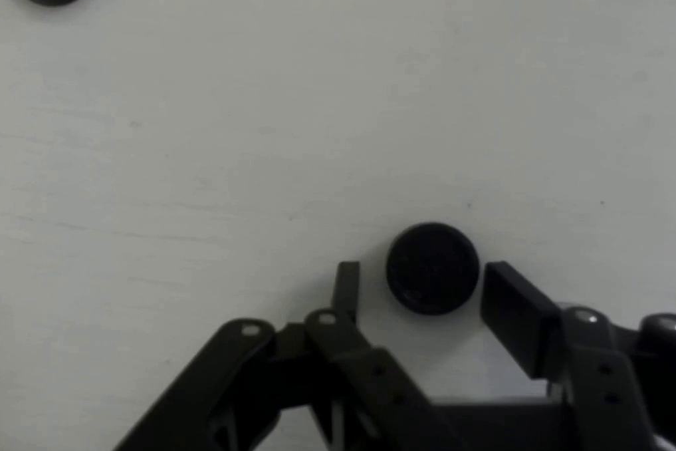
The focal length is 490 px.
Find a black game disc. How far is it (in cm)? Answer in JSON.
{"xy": [433, 269], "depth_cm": 16.4}
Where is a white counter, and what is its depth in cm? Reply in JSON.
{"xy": [175, 156], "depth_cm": 16.8}
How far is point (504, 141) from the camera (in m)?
0.17
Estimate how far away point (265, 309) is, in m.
0.17
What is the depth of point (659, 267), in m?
0.17
